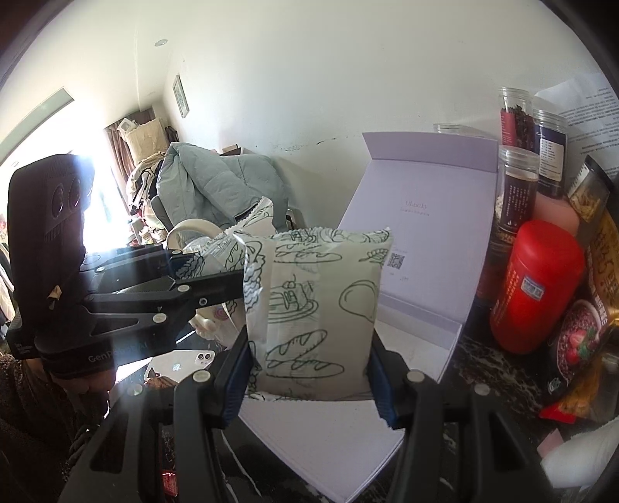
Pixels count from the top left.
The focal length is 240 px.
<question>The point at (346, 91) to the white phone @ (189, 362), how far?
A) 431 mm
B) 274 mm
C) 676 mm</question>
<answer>C</answer>
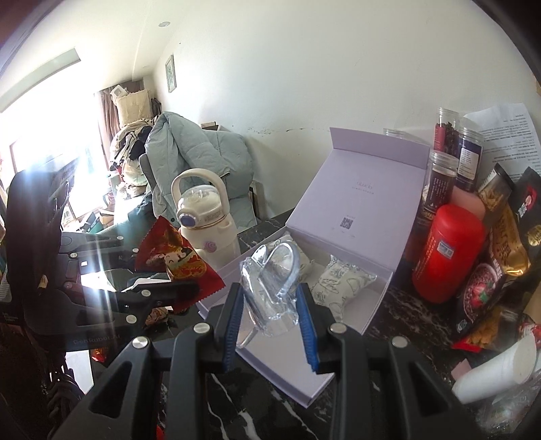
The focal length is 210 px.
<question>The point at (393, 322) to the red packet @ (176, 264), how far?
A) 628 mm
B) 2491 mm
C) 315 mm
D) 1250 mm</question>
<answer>C</answer>
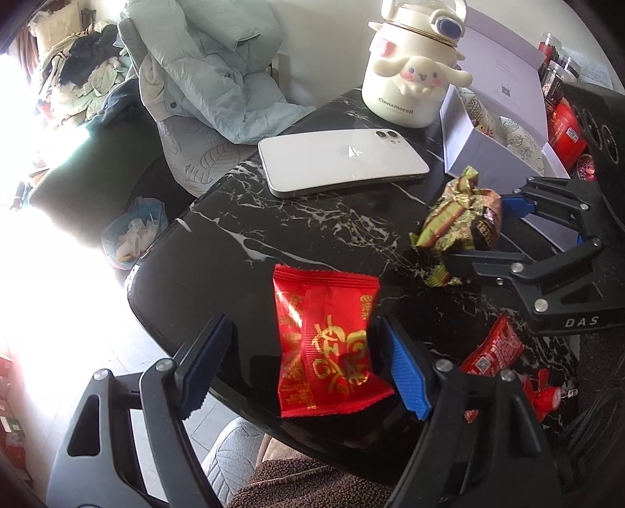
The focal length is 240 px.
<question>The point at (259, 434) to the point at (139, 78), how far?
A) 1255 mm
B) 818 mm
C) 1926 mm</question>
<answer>B</answer>
